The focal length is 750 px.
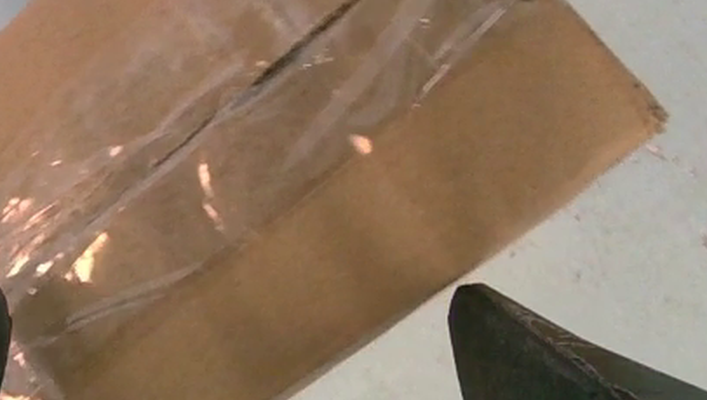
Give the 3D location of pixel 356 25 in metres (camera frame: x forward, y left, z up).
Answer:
(0.135, 0.000, 0.031)

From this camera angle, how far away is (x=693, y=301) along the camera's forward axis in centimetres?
23.1

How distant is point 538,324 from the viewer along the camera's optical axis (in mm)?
125

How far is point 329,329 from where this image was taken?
0.136m

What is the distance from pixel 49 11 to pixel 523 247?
158mm

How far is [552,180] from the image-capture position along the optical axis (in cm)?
13.0

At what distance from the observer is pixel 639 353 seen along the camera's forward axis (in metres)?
0.233

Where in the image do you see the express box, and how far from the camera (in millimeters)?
(228, 122), 137 millimeters

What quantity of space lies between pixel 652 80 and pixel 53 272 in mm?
184

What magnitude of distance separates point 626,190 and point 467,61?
12.4 centimetres

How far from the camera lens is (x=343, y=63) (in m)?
0.135

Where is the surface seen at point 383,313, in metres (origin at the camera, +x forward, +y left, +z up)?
(0.135, -0.005, -0.020)

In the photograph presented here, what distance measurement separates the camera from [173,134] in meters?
0.139

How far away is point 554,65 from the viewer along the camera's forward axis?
12.9cm

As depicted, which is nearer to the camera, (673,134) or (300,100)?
(300,100)

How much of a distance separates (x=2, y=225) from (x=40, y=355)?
0.027 meters

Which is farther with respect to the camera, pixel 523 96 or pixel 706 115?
pixel 706 115

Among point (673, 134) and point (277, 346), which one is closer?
point (277, 346)
